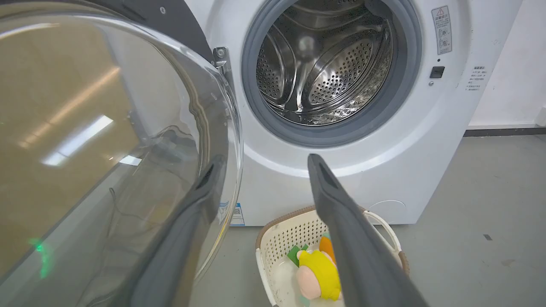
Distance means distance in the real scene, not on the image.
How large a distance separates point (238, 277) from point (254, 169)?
311 millimetres

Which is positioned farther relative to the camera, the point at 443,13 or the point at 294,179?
the point at 294,179

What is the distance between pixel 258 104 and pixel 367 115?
24.2 centimetres

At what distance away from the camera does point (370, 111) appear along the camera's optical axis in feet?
1.494

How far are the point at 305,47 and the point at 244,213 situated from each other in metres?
0.588

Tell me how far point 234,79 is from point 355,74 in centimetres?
45.2

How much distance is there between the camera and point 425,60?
1.227 ft

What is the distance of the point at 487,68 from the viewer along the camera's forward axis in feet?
1.164

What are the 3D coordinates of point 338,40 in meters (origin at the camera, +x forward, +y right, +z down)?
(0.652, 0.216, -0.346)

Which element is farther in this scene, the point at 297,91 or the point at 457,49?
the point at 297,91

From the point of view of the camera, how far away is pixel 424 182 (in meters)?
0.520

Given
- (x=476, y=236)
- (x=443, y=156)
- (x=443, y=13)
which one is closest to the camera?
(x=443, y=13)

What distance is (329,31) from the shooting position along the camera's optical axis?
64.8cm

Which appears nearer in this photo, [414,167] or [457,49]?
[457,49]

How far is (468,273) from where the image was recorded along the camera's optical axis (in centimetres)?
51.6

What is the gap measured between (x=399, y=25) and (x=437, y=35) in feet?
0.241

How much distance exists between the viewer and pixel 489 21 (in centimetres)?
31.4

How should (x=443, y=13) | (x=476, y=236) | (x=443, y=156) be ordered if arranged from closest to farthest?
(x=443, y=13), (x=443, y=156), (x=476, y=236)

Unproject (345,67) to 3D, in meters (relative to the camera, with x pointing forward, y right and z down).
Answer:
(0.681, 0.247, -0.271)

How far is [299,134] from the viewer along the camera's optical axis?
488 millimetres

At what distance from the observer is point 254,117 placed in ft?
1.507

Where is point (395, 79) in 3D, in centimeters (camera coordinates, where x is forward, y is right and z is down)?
(41.1, 25.0, -14.1)

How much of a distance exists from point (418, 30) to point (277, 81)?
49.9cm
